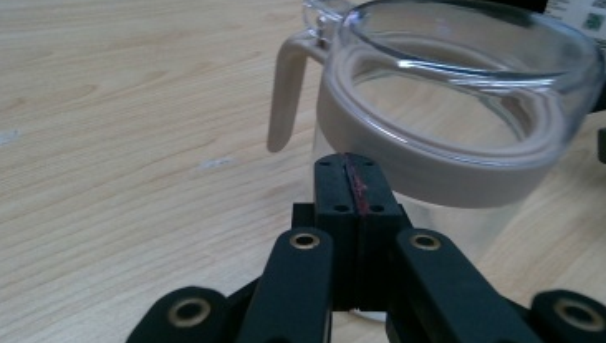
(1) Along the viewing direction, how far away is the spot at pixel column 55, row 65? Reply in plain English.
Solution: It's roughly 27.0 cm from the lens.
(2) How far does the camera sit from the spot at pixel column 123, row 128? Reply in plain English.
Solution: Maybe 22.6 cm.
(3) Depth ordering question: the spot at pixel column 103, row 166 in front of the spot at pixel column 171, row 33 relative to the camera? Write 1 for yes and 0 for no.
Solution: 1
(4) How far back from the lens is the spot at pixel column 487, row 169? Reply in plain English.
Solution: Estimated at 11.4 cm.
